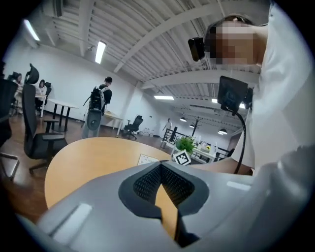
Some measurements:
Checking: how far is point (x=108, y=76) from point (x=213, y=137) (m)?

about 6.934 m

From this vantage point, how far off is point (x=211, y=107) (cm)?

about 357.5 cm

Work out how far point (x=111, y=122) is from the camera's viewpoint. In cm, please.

about 350.1 cm

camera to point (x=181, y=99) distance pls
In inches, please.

about 169.2 in

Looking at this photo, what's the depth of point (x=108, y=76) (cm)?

about 275.8 cm

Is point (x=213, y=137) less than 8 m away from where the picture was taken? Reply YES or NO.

YES

